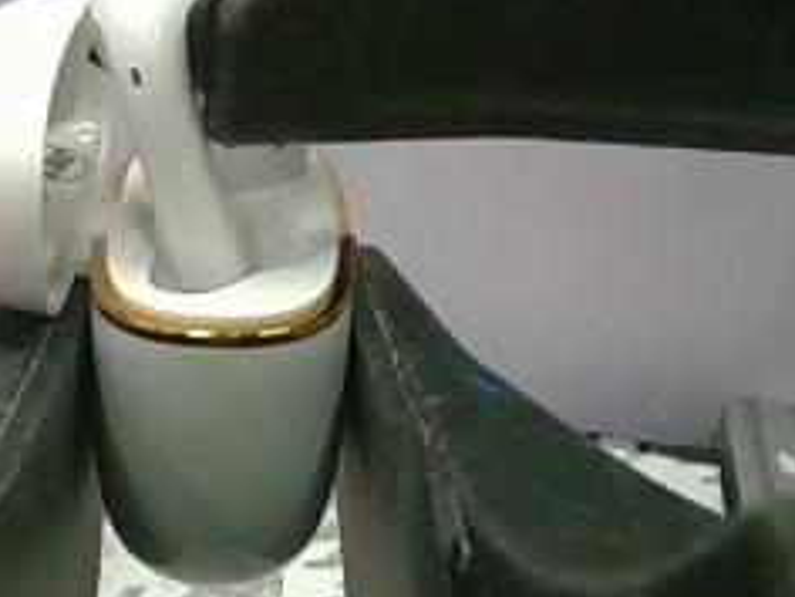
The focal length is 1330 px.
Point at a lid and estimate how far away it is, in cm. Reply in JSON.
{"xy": [5, 146], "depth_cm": 10.3}
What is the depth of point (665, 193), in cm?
73.0
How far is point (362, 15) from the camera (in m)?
0.110
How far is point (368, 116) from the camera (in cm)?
11.3
